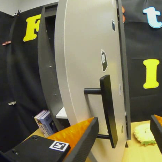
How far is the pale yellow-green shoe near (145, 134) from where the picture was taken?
Depth: 0.571 m.
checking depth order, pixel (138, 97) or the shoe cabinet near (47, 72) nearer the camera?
The shoe cabinet near (47, 72) is the nearer one.
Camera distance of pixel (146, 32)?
Approximately 0.803 m.
